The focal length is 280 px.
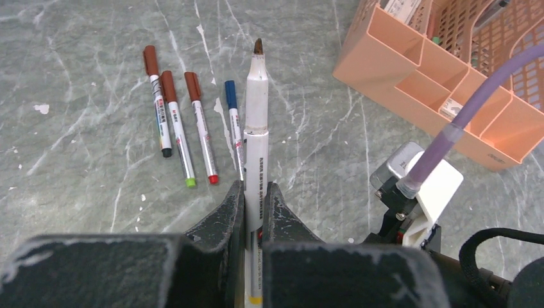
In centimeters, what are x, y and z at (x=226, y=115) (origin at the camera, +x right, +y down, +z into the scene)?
(-5.5, -4.9, 33.9)

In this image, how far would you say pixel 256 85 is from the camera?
0.10 m

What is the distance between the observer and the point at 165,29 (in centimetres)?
35.6

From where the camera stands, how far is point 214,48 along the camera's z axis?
0.37 metres

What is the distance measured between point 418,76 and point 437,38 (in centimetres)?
17.5

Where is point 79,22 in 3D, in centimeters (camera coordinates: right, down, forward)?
(-22.5, -15.6, 32.1)

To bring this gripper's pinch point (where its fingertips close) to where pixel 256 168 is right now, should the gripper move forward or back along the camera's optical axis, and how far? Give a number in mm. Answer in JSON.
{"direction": "back", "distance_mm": 40}

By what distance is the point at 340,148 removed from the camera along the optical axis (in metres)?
0.38

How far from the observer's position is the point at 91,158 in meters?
0.27

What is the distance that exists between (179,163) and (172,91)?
85 mm

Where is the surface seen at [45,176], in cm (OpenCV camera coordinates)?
(-21.1, 2.0, 25.5)

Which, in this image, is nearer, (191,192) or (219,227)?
(219,227)

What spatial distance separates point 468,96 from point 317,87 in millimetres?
241

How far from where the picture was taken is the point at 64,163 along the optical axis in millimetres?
264

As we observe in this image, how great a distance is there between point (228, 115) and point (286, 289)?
1.048 feet

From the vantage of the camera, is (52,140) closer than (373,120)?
Yes

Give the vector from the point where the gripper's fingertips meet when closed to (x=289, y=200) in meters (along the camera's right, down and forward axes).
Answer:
(0.028, 0.035, 0.176)

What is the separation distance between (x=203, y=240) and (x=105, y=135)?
0.875ft

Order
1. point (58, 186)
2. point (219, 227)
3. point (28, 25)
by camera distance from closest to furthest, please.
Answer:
1. point (219, 227)
2. point (58, 186)
3. point (28, 25)

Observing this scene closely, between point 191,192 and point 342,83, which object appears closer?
point 191,192

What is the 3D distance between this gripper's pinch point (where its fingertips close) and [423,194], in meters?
0.10

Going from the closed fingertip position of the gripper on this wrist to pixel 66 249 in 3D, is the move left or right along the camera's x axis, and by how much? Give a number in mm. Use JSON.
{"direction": "left", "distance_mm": 19}

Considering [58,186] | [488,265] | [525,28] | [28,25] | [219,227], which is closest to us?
[219,227]

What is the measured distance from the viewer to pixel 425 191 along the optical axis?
171 mm

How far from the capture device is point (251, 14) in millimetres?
415

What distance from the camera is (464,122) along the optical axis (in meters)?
0.15

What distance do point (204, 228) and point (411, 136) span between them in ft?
1.39
